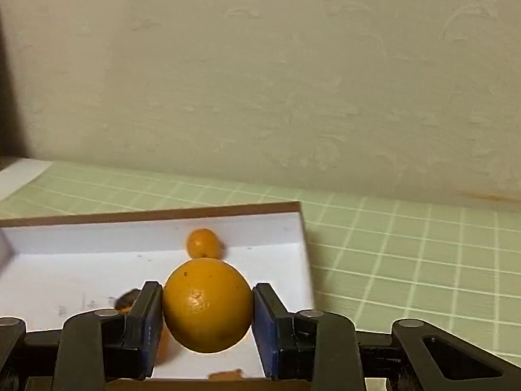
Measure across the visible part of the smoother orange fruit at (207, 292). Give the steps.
True size ≈ 2.9 cm
Endpoints: (207, 258), (207, 352)
Size in pixels = 352 - 258 = 94 px
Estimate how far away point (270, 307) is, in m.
0.12
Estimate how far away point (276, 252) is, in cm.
42.3
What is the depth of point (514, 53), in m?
0.37
